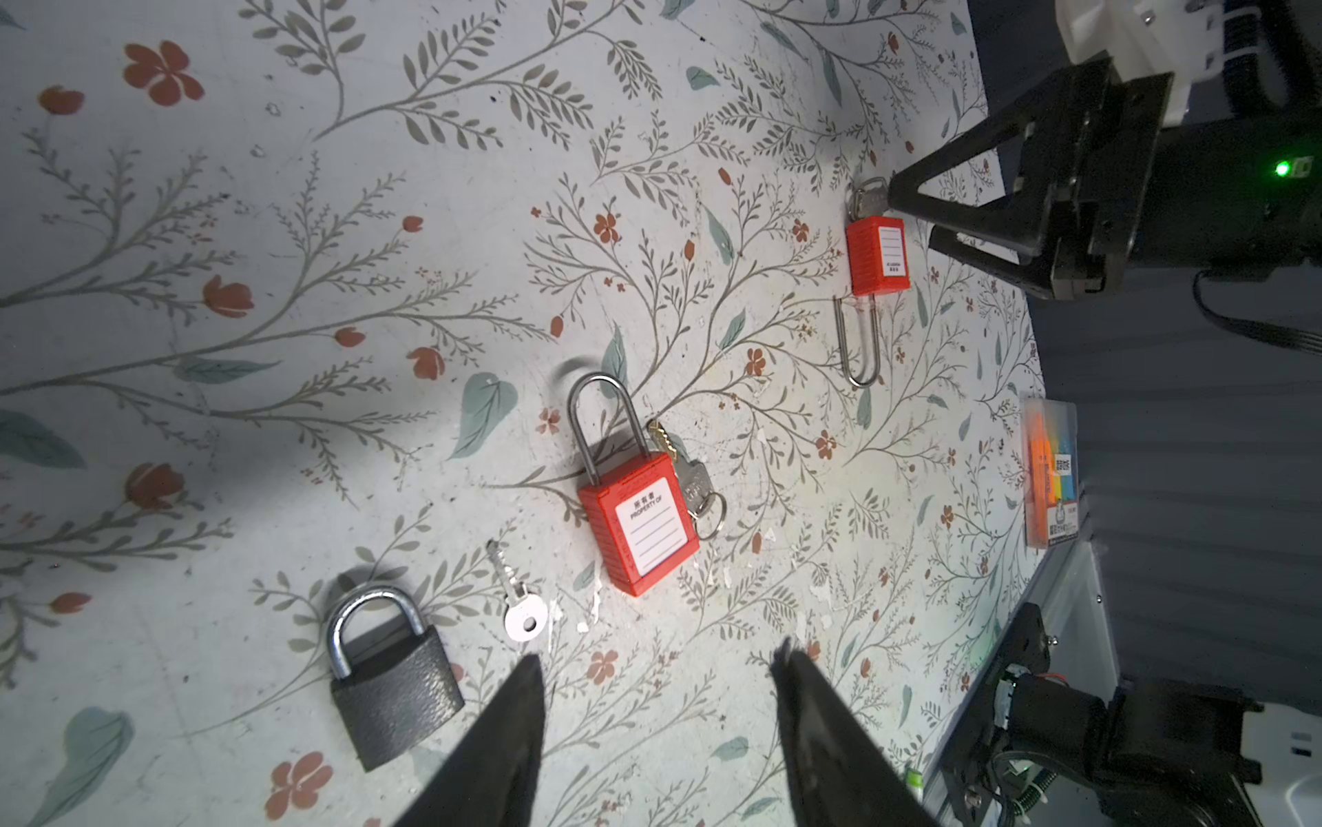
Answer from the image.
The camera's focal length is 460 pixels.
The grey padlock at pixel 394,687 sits 14.8 cm from the camera.
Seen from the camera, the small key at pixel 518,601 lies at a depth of 18.3 cm.
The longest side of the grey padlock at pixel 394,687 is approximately 5.1 cm.
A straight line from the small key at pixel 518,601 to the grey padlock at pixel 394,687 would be 4.7 cm long.
